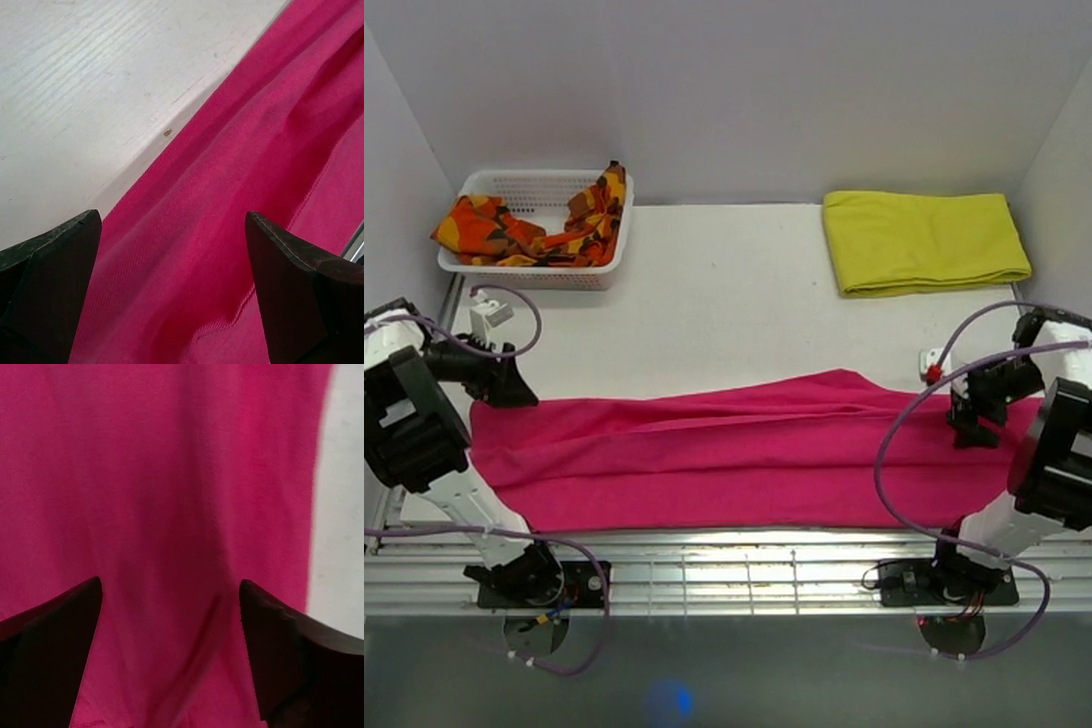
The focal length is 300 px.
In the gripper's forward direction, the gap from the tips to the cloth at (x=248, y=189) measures 7cm.
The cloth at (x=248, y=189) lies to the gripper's right.
